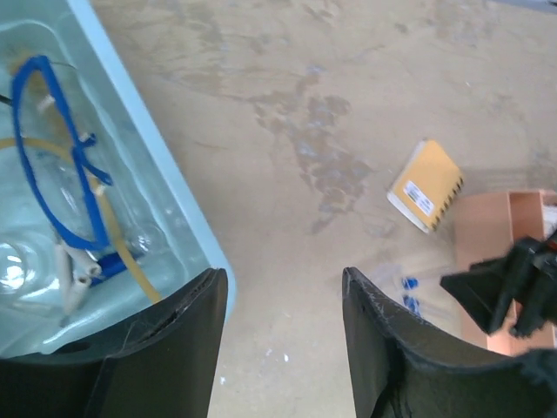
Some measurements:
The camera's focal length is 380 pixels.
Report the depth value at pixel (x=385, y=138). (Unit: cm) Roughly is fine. 48 cm
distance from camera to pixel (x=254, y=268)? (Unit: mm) 405 mm
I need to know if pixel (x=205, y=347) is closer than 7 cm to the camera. No
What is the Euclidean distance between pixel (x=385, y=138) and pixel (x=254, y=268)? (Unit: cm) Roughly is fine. 24 cm
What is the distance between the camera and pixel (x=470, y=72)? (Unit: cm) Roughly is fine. 55 cm
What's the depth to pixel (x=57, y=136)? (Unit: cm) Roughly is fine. 34 cm
